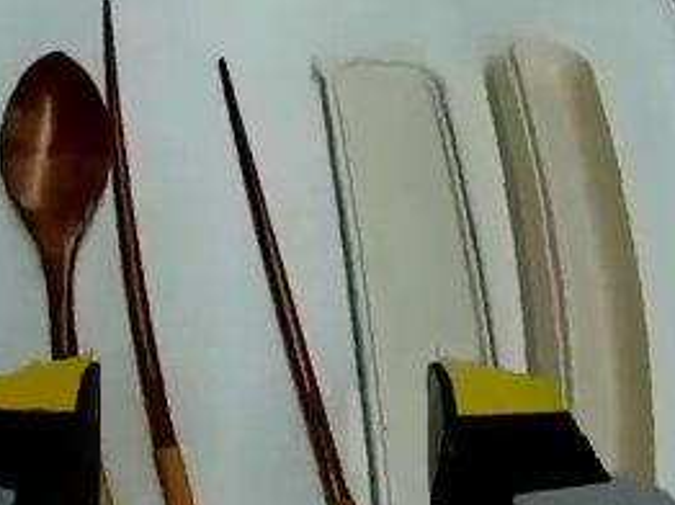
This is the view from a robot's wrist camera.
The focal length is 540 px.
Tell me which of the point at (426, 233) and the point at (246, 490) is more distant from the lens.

point at (426, 233)

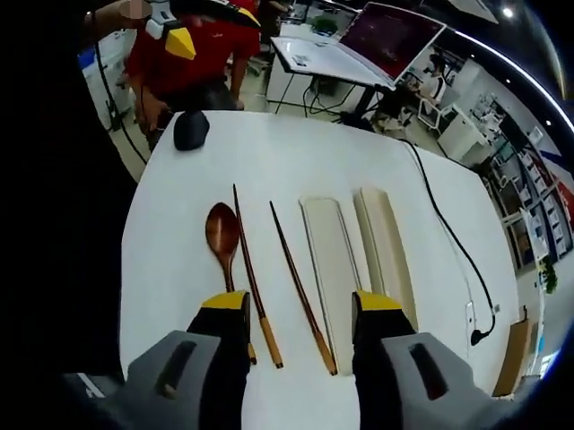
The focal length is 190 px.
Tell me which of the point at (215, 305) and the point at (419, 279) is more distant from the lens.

point at (419, 279)

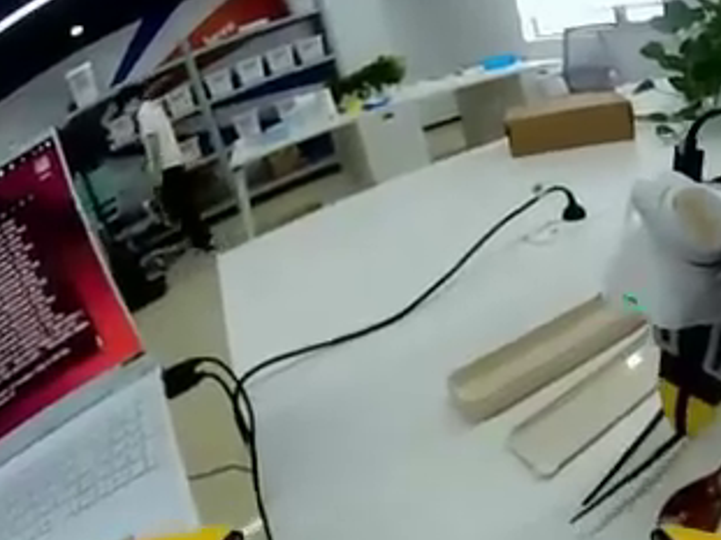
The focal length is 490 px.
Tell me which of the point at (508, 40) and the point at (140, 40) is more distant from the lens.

point at (140, 40)

